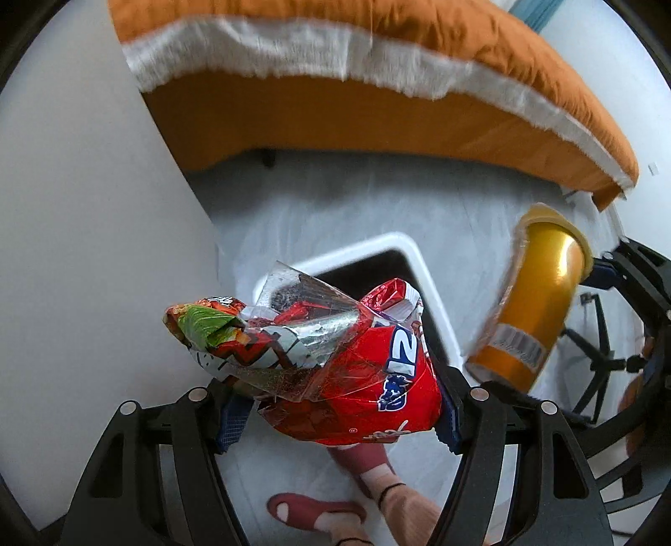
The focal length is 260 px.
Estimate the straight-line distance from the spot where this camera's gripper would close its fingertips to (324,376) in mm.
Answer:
61

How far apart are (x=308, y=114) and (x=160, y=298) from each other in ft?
1.314

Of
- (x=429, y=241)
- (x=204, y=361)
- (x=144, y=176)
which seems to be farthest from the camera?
(x=429, y=241)

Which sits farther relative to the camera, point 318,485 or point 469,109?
point 318,485

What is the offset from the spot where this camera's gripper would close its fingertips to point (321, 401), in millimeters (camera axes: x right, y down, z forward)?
(-4, 0, -60)

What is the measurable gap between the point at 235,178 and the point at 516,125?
74.9cm

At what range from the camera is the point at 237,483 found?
0.448 meters

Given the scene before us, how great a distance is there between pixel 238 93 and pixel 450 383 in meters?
0.464

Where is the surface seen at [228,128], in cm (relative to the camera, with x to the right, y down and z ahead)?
(-20.3, -29.4, 40.0)

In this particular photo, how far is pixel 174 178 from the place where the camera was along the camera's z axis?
27.3 centimetres

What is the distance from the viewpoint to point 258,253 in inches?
23.24

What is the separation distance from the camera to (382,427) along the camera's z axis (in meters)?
0.071

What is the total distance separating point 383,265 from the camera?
322mm

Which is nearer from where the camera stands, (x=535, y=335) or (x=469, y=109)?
(x=535, y=335)

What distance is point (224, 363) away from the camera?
64mm

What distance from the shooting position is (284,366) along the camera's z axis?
0.065m

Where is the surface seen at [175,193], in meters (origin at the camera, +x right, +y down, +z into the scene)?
(-0.212, -0.118, 0.282)

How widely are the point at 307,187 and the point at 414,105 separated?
13.80 inches

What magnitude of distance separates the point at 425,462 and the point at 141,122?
845mm

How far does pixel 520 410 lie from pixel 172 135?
581 mm

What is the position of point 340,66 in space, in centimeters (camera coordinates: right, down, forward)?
(0.8, -30.3, 26.9)

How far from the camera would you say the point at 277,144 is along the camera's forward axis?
0.494 metres

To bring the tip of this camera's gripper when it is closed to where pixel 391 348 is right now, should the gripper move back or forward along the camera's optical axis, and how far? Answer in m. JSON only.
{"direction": "back", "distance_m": 0.055}

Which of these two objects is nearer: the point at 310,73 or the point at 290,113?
the point at 310,73

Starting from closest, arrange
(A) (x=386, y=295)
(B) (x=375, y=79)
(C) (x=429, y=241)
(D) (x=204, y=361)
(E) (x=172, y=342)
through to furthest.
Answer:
1. (D) (x=204, y=361)
2. (A) (x=386, y=295)
3. (E) (x=172, y=342)
4. (B) (x=375, y=79)
5. (C) (x=429, y=241)

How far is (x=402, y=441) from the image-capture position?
532 mm

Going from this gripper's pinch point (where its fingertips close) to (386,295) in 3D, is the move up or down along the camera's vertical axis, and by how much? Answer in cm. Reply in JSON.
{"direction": "up", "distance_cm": 3.0}
